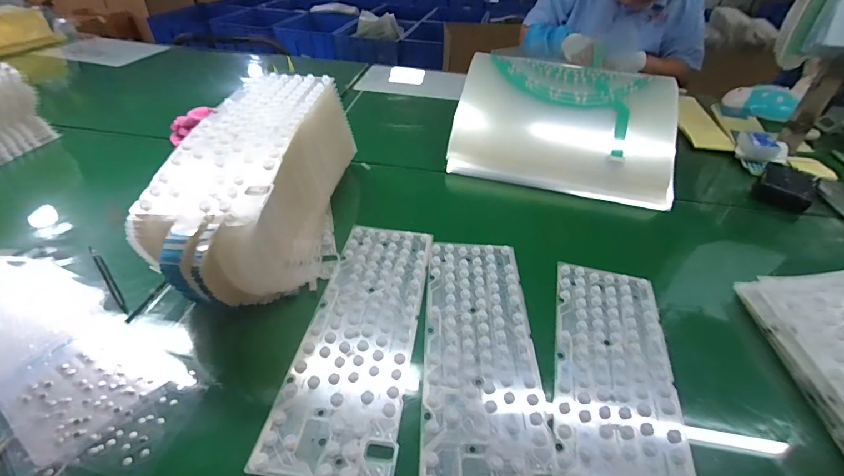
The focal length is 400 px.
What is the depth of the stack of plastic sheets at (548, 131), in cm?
73.8
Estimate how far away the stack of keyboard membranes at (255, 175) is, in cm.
52.7
